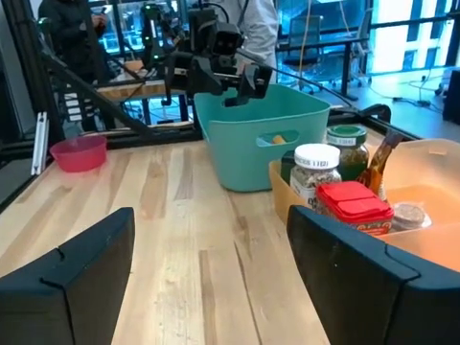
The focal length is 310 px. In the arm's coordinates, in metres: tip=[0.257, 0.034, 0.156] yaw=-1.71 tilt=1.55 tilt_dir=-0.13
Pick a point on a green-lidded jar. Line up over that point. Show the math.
Green-lidded jar: pixel (346, 135)
Going straight down, the gripper lands: below the image
Error right in the image ≈ 0.165 m
Error up in the image ≈ 0.261 m
Image right, in the arm's axes = (cos(yaw), sin(yaw)) = (cos(-1.71), sin(-1.71)) = (-0.139, -0.990)
Image up, in the arm's axes = (-sin(yaw), cos(yaw)) = (0.990, -0.139)
Move = error right * image right + error up * image up = 0.165 * (-0.139, -0.990) + 0.261 * (0.990, -0.139) = (0.235, -0.200) m
New position = tip + move = (0.257, 0.034) + (0.235, -0.200) = (0.492, -0.166) m
Distance to move = sqrt(0.235^2 + (-0.200)^2) = 0.309 m
Lined up to begin with (within 0.02 m)? 0.309 >= 0.02, so no
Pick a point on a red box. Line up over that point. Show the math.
Red box: pixel (350, 202)
Going straight down, the gripper lands: below the image
Error right in the image ≈ 0.120 m
Error up in the image ≈ 0.153 m
Image right, in the arm's axes = (cos(yaw), sin(yaw)) = (cos(-1.71), sin(-1.71)) = (-0.139, -0.990)
Image up, in the arm's axes = (-sin(yaw), cos(yaw)) = (0.990, -0.139)
Move = error right * image right + error up * image up = 0.120 * (-0.139, -0.990) + 0.153 * (0.990, -0.139) = (0.135, -0.140) m
New position = tip + move = (0.257, 0.034) + (0.135, -0.140) = (0.392, -0.106) m
Distance to move = sqrt(0.135^2 + (-0.140)^2) = 0.194 m
Lined up to begin with (within 0.02 m)? 0.194 >= 0.02, so no
